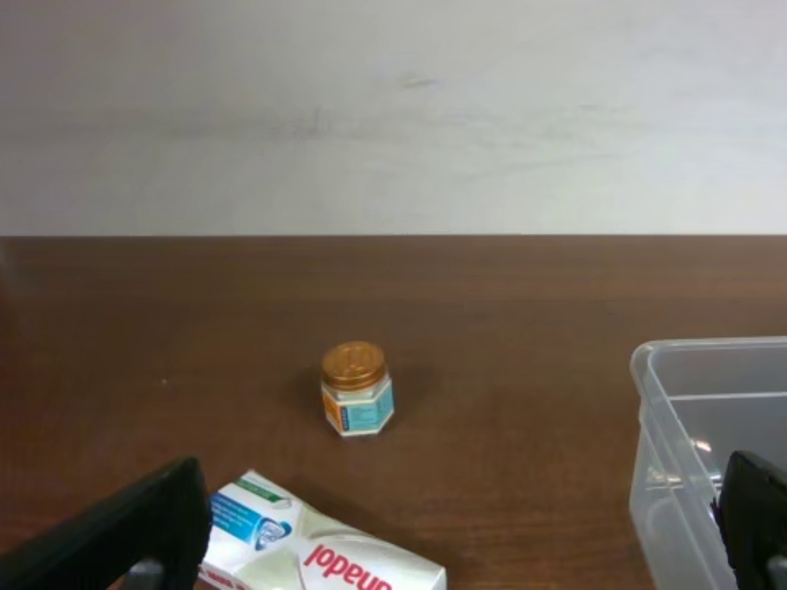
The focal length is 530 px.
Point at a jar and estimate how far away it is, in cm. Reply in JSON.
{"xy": [356, 379], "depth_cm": 32.4}
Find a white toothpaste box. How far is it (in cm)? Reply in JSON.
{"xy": [282, 548], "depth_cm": 23.9}
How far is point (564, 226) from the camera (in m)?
0.630
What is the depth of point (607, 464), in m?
0.326
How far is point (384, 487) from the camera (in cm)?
31.0
